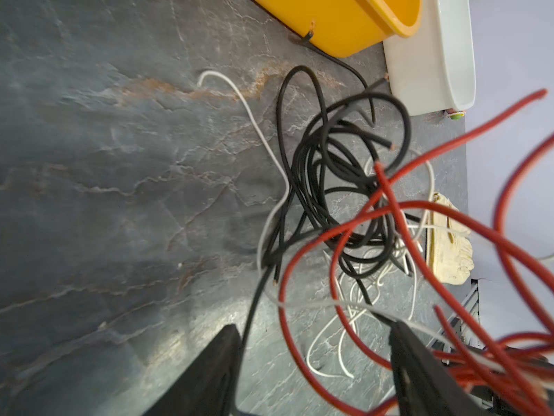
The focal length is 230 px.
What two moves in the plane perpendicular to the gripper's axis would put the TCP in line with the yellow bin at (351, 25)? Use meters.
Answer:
0.029 right; 0.117 up
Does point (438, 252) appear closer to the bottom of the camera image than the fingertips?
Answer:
No
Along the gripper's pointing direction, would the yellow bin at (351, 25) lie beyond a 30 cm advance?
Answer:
No
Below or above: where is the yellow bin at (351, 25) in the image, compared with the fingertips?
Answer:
Above
